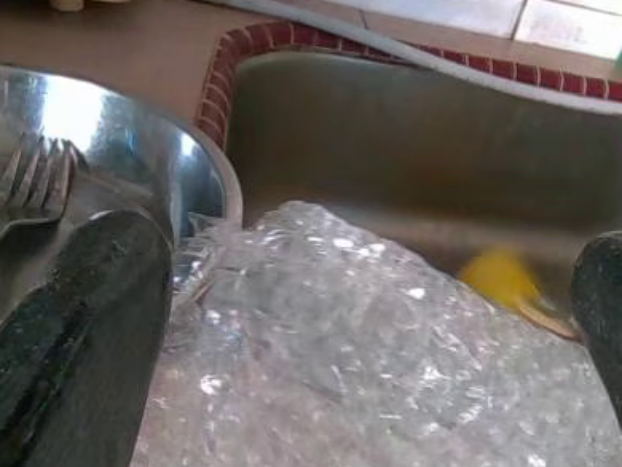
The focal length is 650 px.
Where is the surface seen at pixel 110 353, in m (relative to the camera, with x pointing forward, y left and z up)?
(0.075, 0.023, -0.014)

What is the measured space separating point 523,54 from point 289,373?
0.46m

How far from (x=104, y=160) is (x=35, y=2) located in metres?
0.20

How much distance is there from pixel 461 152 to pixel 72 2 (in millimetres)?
286

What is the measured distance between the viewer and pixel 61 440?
0.207ft

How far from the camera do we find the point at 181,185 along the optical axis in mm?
218

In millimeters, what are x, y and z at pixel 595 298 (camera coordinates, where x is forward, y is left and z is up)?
(95, -43, -10)

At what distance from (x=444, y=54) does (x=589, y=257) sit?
397 millimetres

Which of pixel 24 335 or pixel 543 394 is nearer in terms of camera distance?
pixel 24 335

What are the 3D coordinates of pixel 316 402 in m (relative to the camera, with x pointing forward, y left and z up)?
(0.120, -0.001, -0.032)

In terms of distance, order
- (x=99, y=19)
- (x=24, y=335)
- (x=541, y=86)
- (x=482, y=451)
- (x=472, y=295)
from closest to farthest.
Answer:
1. (x=24, y=335)
2. (x=482, y=451)
3. (x=472, y=295)
4. (x=99, y=19)
5. (x=541, y=86)

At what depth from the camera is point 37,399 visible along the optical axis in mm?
61

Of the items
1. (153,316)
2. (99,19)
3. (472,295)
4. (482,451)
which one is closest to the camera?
(153,316)

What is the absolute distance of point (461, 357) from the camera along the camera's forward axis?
0.13 meters

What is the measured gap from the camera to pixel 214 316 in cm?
12.9

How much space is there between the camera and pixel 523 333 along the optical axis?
139mm

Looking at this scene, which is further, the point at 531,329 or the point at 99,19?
the point at 99,19

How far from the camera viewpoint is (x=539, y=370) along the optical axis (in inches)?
5.27

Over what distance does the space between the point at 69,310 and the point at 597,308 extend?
73 mm

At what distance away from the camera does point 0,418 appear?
59 millimetres

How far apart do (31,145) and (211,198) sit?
0.230 feet

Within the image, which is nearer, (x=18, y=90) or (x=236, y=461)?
(x=236, y=461)

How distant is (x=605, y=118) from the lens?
0.47 meters
